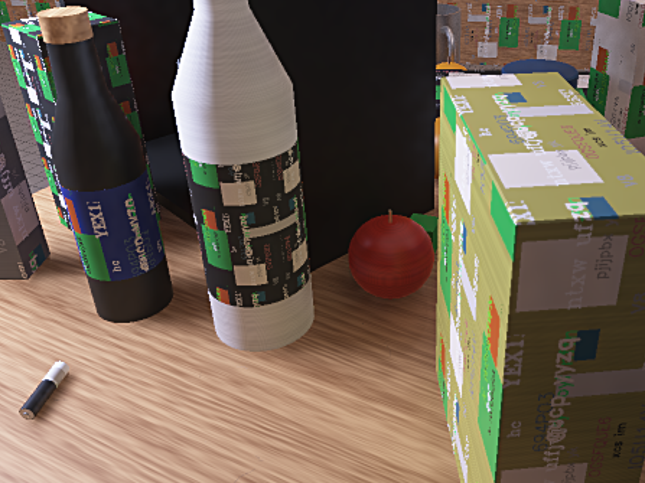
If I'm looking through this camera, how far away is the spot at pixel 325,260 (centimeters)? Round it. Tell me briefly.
About 58 centimeters.
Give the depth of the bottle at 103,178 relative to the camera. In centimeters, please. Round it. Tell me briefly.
Somewhere near 47 centimeters.
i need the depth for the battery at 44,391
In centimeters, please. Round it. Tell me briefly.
Depth: 46 centimeters.
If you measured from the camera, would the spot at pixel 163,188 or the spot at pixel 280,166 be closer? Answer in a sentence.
It's the spot at pixel 280,166.
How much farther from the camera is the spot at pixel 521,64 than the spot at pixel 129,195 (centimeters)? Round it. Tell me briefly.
13 centimeters, approximately.
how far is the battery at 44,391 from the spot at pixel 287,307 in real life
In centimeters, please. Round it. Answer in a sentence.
That's roughly 17 centimeters.
